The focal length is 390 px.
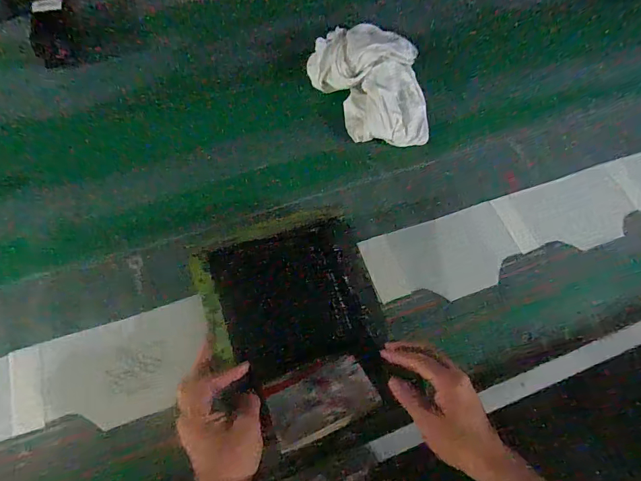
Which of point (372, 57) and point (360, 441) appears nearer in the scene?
point (360, 441)

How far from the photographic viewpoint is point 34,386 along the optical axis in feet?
1.65

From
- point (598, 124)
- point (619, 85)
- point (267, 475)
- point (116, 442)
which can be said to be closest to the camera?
point (267, 475)

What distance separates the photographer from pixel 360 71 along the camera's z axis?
70.6cm

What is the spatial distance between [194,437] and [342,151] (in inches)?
19.84

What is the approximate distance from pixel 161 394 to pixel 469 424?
1.288 feet

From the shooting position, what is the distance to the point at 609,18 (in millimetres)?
533

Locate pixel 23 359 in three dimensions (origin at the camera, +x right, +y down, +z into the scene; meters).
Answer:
(-0.388, 0.155, 0.507)

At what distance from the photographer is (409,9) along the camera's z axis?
0.75 m

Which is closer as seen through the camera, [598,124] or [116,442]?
[116,442]

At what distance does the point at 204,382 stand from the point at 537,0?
732 millimetres

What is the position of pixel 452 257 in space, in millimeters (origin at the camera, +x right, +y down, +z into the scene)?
(217, 28, 635)

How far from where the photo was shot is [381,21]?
0.79 meters

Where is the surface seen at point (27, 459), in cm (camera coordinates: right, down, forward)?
(-35.3, 26.3, 46.7)

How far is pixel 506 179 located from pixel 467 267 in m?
0.24

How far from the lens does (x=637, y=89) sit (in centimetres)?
54.0

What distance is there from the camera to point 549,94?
64.9 centimetres

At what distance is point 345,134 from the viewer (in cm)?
71.3

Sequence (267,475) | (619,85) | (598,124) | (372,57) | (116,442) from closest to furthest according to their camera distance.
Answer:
(267,475)
(116,442)
(619,85)
(598,124)
(372,57)

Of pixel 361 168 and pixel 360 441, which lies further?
pixel 361 168

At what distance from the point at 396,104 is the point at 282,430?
0.56m

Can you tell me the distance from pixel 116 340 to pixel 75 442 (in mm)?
128

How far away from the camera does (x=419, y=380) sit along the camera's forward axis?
0.44 m
